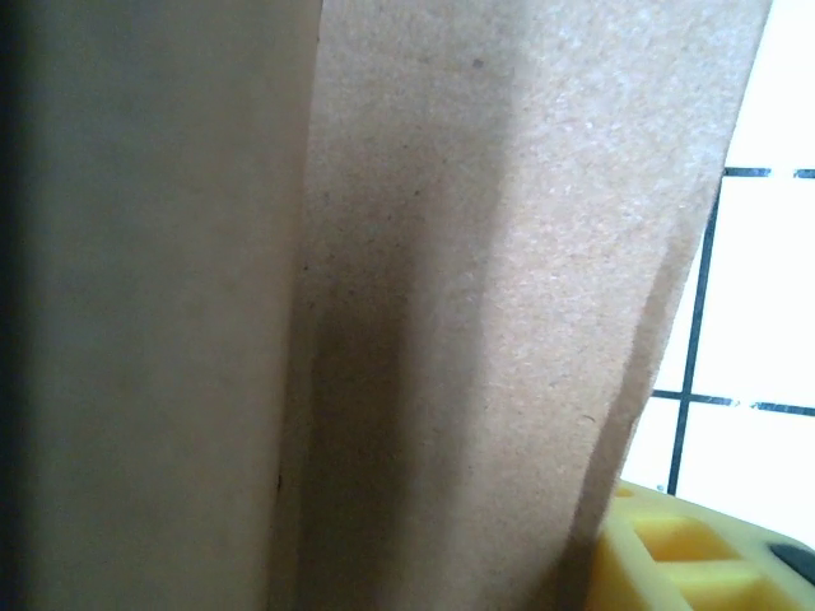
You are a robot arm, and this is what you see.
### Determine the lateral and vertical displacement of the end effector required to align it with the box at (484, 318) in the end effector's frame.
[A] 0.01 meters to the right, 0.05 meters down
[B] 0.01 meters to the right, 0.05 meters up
B

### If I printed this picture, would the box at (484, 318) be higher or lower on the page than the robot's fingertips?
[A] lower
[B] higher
B

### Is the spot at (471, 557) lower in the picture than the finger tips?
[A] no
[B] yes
B

